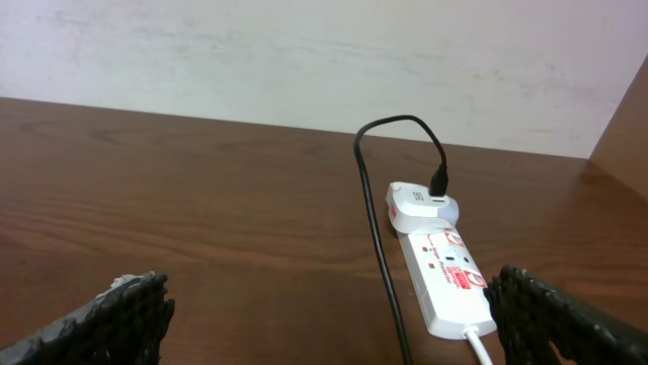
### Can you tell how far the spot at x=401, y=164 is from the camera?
55.2 centimetres

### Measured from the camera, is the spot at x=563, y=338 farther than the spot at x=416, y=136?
no

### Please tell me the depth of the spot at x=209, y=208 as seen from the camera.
38.3 centimetres

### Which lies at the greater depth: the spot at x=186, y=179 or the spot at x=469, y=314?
the spot at x=186, y=179

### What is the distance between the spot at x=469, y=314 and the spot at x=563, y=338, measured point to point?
22.6 centimetres

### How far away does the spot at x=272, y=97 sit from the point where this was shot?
59.7 centimetres

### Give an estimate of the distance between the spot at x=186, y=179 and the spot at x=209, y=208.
7.2 centimetres

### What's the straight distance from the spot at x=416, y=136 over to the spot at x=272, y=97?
28.9 centimetres

